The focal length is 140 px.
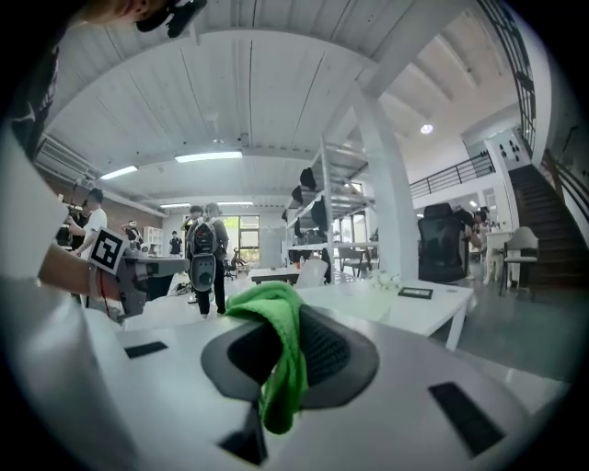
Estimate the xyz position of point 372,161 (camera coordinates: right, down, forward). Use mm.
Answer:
(679, -670, 1060)

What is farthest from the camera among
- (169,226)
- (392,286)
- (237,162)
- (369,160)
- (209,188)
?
(169,226)

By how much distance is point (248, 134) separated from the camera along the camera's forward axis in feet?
6.33

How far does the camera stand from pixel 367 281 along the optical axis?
0.84m

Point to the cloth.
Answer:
(282, 359)

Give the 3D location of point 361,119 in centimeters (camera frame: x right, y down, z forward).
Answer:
(66.7, -120.8, 109.4)

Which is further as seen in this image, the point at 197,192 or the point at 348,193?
the point at 197,192

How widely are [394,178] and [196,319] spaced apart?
110.69 inches

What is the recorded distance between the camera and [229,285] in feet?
11.35

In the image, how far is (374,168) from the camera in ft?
3.44

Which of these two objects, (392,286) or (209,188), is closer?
(392,286)

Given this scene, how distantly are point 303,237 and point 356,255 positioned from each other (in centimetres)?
84.3

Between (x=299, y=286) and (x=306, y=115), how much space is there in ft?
7.51

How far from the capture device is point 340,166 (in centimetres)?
137.2

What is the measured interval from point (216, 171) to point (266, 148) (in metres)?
1.41

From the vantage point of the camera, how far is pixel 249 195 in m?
3.94

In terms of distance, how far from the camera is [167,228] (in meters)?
4.25

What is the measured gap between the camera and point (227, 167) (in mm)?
2757
